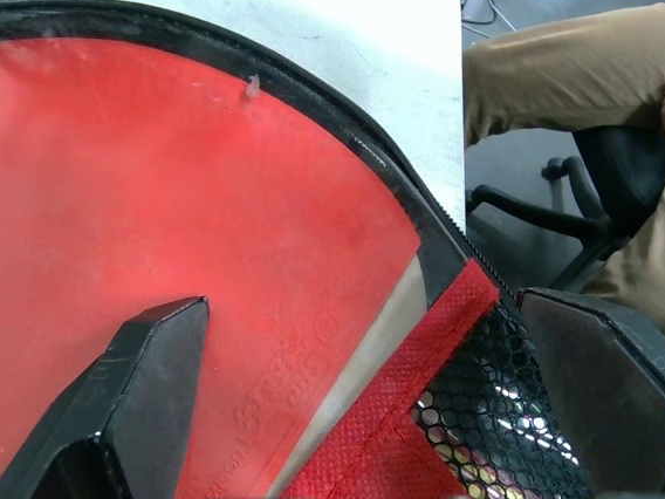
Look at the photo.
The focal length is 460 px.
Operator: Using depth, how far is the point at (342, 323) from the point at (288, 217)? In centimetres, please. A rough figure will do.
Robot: They're about 3 centimetres apart.
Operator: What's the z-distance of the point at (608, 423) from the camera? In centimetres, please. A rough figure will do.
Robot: Around 7 centimetres.
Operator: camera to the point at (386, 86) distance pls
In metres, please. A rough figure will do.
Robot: Depth: 0.19 metres.
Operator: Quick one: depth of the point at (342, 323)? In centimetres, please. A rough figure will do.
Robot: It's about 11 centimetres away.
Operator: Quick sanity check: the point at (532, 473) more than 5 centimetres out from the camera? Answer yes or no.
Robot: Yes.
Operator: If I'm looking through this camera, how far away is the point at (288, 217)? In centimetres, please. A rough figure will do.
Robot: I'd say 12 centimetres.
